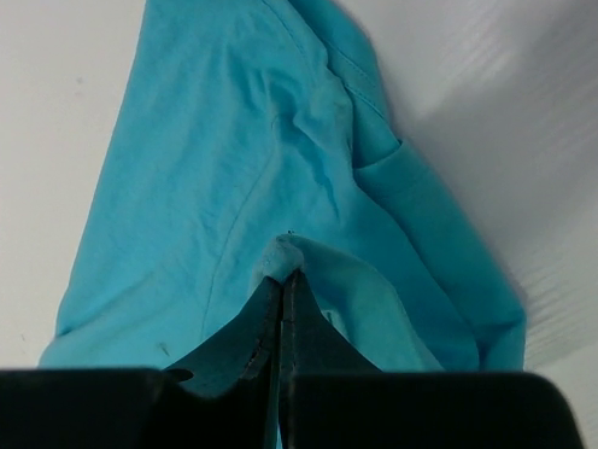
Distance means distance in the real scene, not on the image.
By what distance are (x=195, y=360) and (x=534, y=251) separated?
17.1cm

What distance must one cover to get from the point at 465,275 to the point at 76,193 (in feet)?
0.804

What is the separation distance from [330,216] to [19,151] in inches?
9.19

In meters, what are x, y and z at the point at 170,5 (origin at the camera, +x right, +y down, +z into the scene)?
(-0.060, -0.103, 0.222)

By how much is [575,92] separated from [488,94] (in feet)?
0.103

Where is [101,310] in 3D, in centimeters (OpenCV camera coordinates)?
(-13.4, 5.8, 32.3)

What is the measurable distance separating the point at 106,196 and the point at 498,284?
223 millimetres

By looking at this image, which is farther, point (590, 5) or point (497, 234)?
point (497, 234)

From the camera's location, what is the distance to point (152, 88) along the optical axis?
9.70 inches

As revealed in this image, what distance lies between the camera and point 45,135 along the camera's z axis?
30.6 cm

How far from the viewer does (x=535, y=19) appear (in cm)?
17.6

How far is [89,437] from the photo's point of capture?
0.031 metres

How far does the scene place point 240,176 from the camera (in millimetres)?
241

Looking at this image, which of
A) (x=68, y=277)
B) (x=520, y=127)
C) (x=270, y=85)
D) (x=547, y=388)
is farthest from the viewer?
(x=68, y=277)

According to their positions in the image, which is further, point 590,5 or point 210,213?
point 210,213

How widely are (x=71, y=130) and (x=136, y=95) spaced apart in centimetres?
6.9

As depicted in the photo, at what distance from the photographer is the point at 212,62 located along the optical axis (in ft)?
0.744

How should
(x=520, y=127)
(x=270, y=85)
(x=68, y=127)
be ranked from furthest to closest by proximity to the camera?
(x=68, y=127), (x=270, y=85), (x=520, y=127)

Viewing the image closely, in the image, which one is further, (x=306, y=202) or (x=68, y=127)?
(x=68, y=127)

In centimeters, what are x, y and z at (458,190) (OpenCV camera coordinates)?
(7.0, -1.5, 20.9)

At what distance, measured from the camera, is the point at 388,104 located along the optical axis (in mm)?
209

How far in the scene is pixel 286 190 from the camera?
0.229m

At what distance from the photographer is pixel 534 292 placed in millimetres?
210
